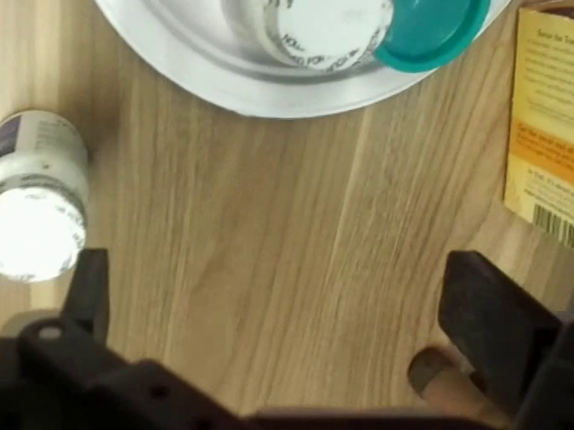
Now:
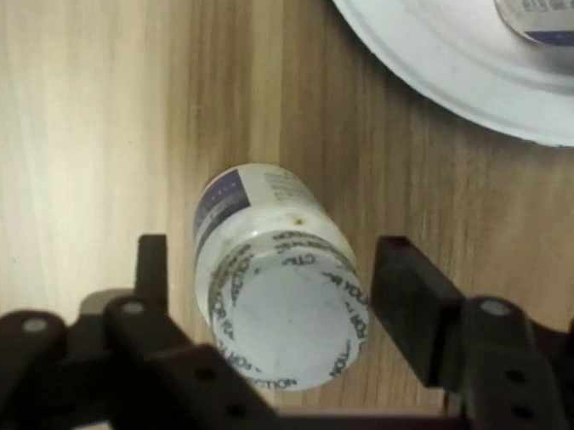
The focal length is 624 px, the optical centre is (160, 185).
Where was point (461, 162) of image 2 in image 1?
[194, 119]
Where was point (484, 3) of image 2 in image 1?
[212, 3]
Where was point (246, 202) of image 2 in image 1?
[13, 148]
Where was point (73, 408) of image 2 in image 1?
on the gripper
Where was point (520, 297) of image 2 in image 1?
[233, 217]
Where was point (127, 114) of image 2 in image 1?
out of view
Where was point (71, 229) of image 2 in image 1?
out of view
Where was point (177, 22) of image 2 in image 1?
out of view
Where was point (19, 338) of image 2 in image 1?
on the gripper
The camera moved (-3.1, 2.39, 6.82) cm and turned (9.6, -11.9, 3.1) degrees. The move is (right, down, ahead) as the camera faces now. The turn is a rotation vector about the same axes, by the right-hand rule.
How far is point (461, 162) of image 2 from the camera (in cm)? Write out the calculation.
In image 1: (194, 119)
Lens distortion: small
Without the rotation = (194, 119) rotated by (-9.6, 11.9, -3.1) degrees = (326, 218)
Shift in x = 326 - 461 = -135 px
Pixels from centre = 326 - 160 = 166 px
Depth = (focal length * move right - pixels from centre * move ahead) / shift = (624 * (-3.1) - 166 * 6.82) / (-135) = (-1934.4 - 1132.12) / (-135) = -3066.52 / (-135) = 22.7 cm
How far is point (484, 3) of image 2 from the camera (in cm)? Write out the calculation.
In image 1: (212, 3)
Lens distortion: small
Without the rotation = (212, 3) rotated by (-9.6, 11.9, -3.1) degrees = (335, 102)
Shift in x = 335 - 484 = -149 px
Pixels from centre = 335 - 160 = 175 px
Depth = (focal length * move right - pixels from centre * move ahead) / shift = (624 * (-3.1) - 175 * 6.82) / (-149) = (-1934.4 - 1193.5) / (-149) = -3127.9 / (-149) = 21.0 cm
